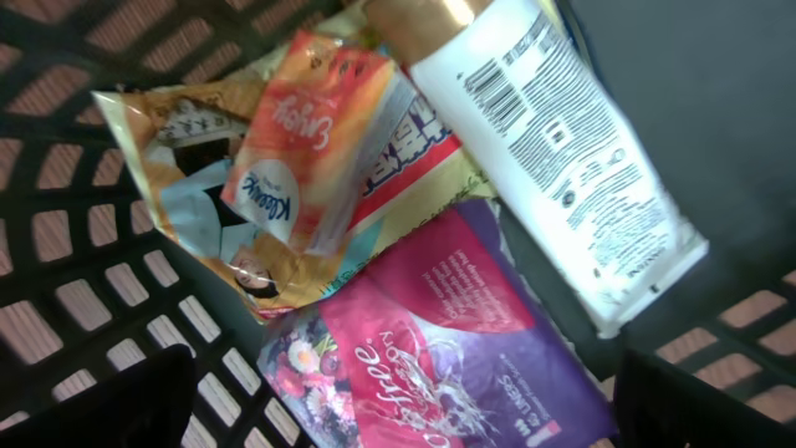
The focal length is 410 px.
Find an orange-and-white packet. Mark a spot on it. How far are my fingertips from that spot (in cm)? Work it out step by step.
Where the fingertips would meet: at (395, 368), depth ≈ 9.5 cm
Orange-and-white packet: at (338, 95), depth ≈ 14.5 cm
Ahead = object depth - fingertip depth = 14.5 - 9.5 = 5.0 cm
Right of the fingertips ≈ -2.1 cm
Down from the fingertips ≈ -8.1 cm
Straight-line distance = √(ahead² + right² + down²) = √(5.0² + (-2.1)² + (-8.1)²) = 9.7 cm
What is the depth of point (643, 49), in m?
0.202
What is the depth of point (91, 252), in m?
0.169
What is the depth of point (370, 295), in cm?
17.6
